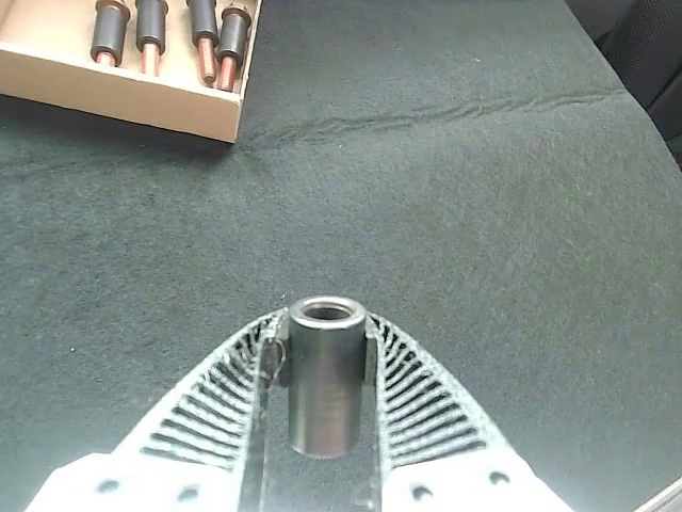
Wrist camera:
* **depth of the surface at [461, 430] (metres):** 0.090
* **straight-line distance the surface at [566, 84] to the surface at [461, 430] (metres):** 0.486
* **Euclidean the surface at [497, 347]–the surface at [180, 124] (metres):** 0.254
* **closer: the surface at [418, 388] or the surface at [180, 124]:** surface at [418, 388]
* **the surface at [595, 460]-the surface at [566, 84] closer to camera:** surface at [595, 460]
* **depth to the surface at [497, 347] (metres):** 0.324
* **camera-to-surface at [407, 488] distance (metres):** 0.076
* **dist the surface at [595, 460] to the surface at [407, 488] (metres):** 0.297
